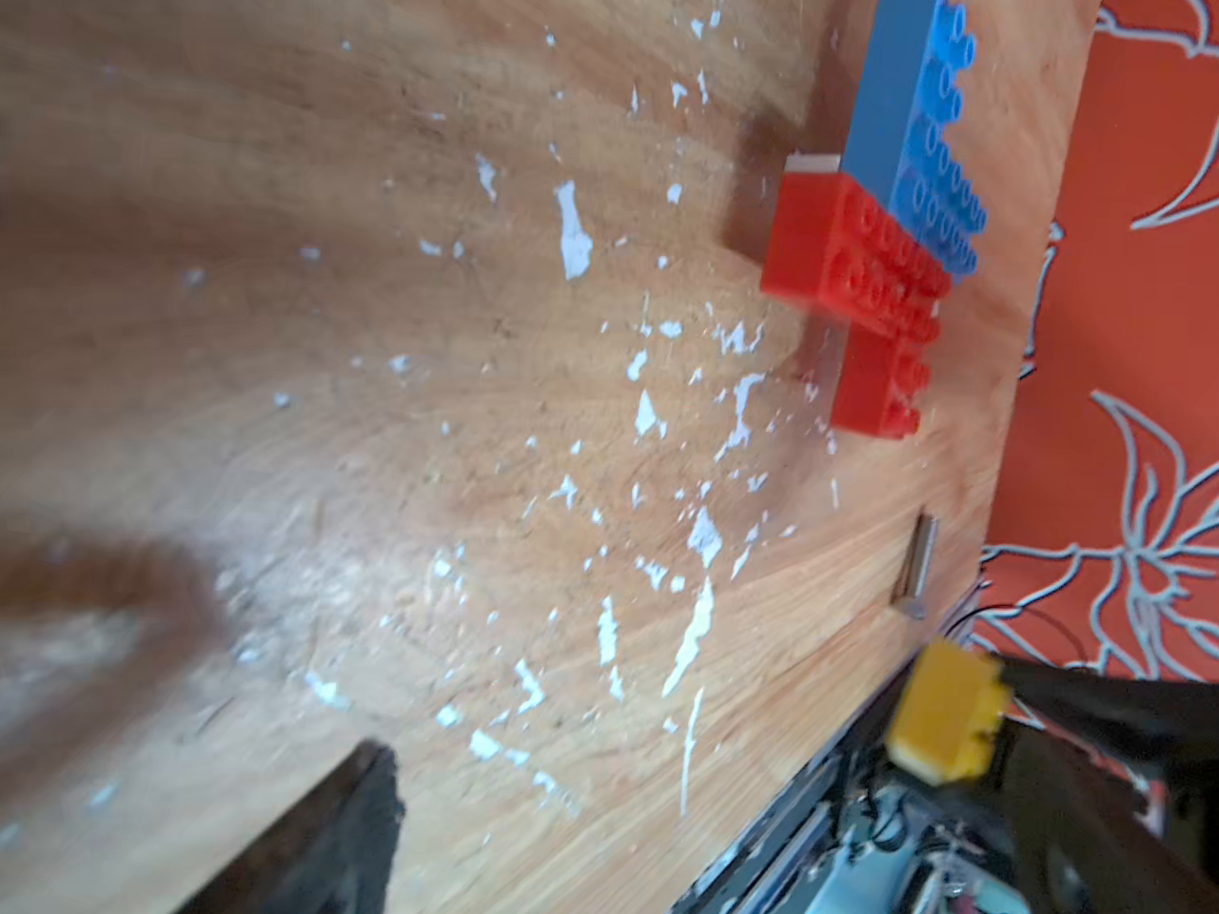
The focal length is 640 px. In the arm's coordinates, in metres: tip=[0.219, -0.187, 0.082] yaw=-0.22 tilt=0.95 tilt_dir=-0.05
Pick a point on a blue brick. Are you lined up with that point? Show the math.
Blue brick: pixel (920, 48)
Where the gripper would land if it went straight down: (424, 612)
Offset right in the image ≈ 0.151 m
Offset up in the image ≈ 0.113 m
Image right, in the arm's axes = (cos(yaw), sin(yaw)) = (cos(-0.22), sin(-0.22)) = (0.976, -0.218)
Image up, in the arm's axes = (-sin(yaw), cos(yaw)) = (0.218, 0.976)
Move = offset right × image right + offset up × image up = 0.151 × (0.976, -0.218) + 0.113 × (0.218, 0.976) = (0.172, 0.077) m
Target = tip + move = (0.219, -0.187) + (0.172, 0.077) = (0.391, -0.110) m
Length of the move = √(0.172² + 0.077²) = 0.188 m
Lined up (within 0.02 m)? 0.188 ≥ 0.02, so no
